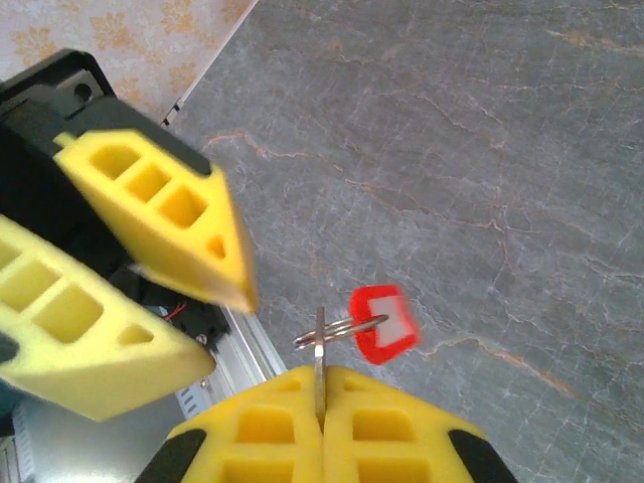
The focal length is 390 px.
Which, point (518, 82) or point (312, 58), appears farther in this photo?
point (312, 58)

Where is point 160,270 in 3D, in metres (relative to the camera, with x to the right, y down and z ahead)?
(-0.051, 0.010, 0.122)

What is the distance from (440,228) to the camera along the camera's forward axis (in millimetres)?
343

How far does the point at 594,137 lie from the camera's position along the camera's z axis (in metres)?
0.294

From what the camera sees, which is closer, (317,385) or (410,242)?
(317,385)

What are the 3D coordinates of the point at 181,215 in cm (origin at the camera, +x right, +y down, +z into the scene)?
(-3.9, -0.6, 10.7)

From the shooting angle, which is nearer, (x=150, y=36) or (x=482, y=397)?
(x=482, y=397)

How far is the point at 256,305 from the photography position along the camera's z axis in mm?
101

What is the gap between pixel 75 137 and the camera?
10.4 cm

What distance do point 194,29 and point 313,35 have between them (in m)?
0.240

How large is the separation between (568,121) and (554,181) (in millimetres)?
49

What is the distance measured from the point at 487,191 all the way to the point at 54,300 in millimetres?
316

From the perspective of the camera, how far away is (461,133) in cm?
34.9

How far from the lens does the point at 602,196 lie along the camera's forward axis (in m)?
0.284

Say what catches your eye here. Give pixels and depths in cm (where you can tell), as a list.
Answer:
- table (503, 151): 32.7 cm
- keyring (382, 324)
- key (321, 352)

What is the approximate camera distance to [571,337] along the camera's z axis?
27.8 centimetres

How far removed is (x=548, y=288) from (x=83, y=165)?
0.994 feet

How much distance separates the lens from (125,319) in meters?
0.086
